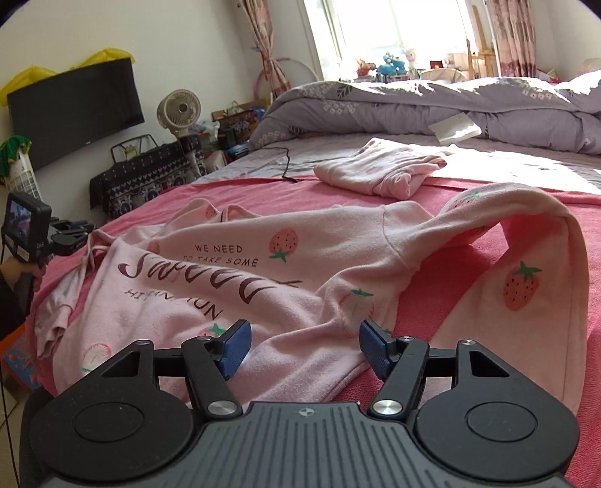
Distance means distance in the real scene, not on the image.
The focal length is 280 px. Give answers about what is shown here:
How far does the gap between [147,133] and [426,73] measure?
192.0 centimetres

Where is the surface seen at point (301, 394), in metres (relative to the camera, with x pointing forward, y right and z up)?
(0.134, -0.003, -0.070)

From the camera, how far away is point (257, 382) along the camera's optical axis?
0.14m

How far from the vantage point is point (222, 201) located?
1.753 feet

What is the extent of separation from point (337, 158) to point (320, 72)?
7.028 ft

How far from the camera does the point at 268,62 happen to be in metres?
2.19

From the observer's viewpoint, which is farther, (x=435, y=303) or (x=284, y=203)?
(x=284, y=203)

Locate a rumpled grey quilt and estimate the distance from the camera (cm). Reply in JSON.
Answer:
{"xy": [413, 105], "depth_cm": 82.2}

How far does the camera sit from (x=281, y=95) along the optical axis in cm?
109.9

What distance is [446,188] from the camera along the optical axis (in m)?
0.41

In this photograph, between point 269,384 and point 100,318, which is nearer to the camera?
point 269,384

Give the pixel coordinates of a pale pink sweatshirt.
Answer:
(262, 277)

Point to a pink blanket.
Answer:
(573,208)

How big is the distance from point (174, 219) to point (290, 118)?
0.87 meters

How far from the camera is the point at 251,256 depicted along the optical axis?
0.27m

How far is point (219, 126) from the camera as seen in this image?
191.8 cm

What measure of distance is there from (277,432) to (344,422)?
0.01 m

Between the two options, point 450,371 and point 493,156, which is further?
point 493,156

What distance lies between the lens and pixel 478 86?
0.70 metres

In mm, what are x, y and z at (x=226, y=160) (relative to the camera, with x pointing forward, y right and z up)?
(1942, -592, 737)
